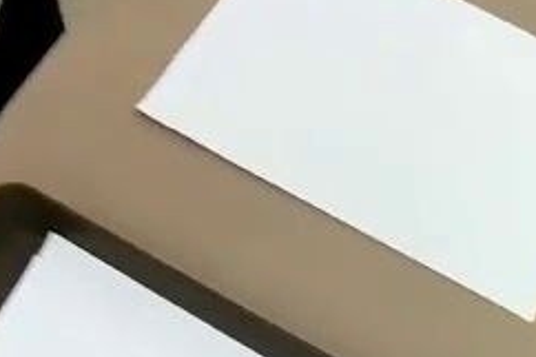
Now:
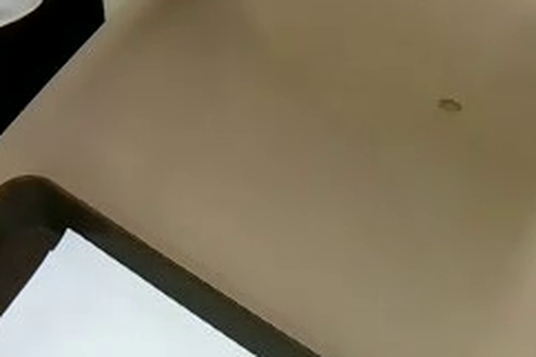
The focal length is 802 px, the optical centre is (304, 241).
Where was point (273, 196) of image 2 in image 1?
[251, 186]
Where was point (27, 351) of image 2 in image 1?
[22, 356]
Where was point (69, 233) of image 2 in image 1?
[53, 237]
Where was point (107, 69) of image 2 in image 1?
[80, 72]
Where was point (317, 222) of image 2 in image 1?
[296, 210]
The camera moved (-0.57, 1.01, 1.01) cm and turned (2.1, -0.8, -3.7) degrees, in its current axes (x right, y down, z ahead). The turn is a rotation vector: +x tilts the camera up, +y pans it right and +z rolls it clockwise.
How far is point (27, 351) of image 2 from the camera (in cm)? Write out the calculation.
Match in image 1: (22, 356)
Lens distortion: too large to triangulate
Depth: about 45.0 cm
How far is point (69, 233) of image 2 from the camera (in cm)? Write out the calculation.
Match in image 1: (53, 237)
Lens distortion: too large to triangulate
Depth: about 47.9 cm
